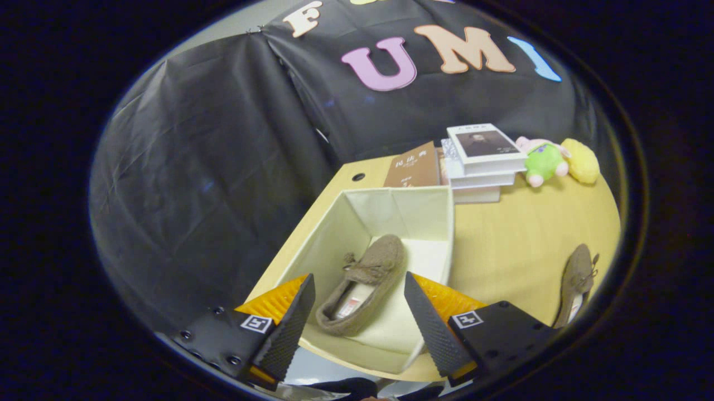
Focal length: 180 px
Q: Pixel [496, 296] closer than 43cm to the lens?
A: yes
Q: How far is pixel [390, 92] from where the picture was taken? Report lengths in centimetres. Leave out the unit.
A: 64.3
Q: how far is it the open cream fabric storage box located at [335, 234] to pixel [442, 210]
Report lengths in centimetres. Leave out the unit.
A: 18.4
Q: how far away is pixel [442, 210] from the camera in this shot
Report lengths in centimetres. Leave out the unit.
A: 26.7
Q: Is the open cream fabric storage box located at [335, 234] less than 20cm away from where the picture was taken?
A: no
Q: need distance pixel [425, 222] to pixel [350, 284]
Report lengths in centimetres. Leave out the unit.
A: 18.7
